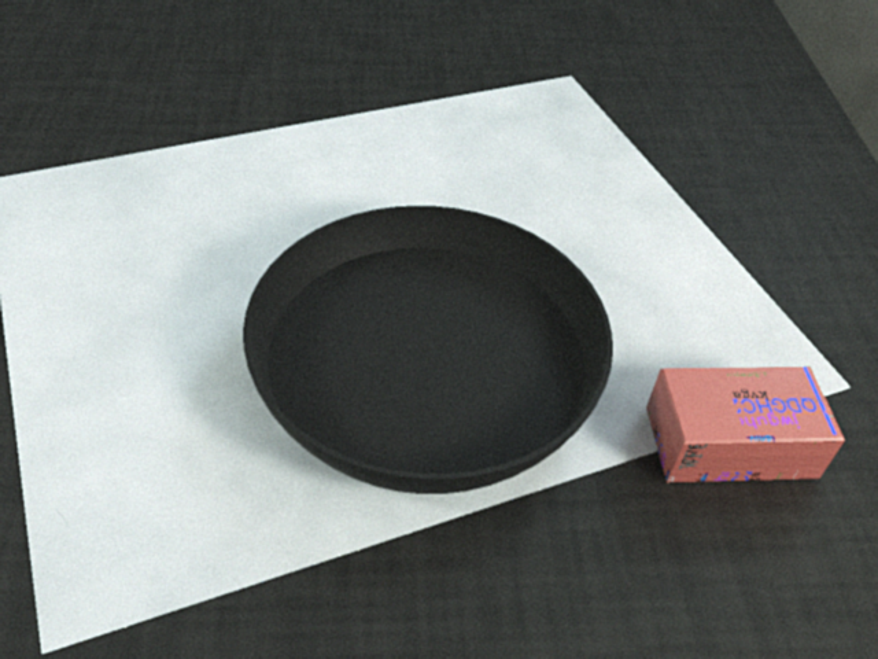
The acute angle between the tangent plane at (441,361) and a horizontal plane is 0°.
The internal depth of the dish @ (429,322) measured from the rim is 2 centimetres.
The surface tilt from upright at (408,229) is 20°.
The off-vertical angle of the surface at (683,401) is 90°.
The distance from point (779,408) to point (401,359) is 15 centimetres.
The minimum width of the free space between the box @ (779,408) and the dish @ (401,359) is 2 centimetres.
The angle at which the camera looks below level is 47°.
